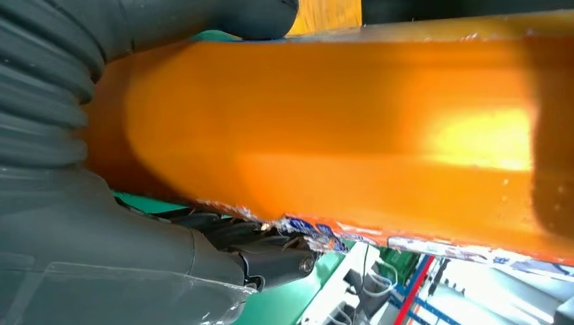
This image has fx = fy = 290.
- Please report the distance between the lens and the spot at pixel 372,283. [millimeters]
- Roughly 842 mm.
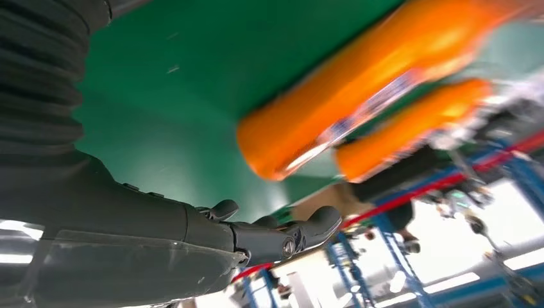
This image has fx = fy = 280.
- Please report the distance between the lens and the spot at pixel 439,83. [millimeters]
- Roughly 483 mm.
